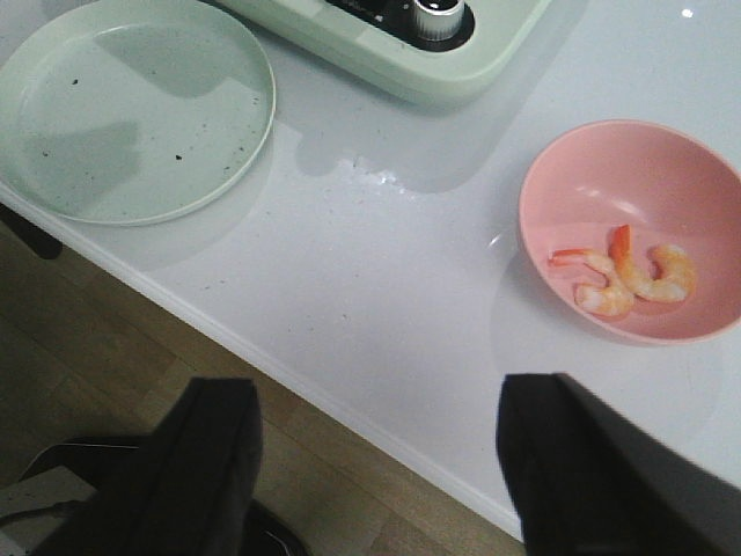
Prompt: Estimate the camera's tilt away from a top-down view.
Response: 22°

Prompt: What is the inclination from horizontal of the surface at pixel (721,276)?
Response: 66°

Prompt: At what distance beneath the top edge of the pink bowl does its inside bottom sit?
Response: 50 mm

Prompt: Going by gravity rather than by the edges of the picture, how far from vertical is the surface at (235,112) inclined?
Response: 89°

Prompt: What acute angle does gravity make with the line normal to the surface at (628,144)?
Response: 64°

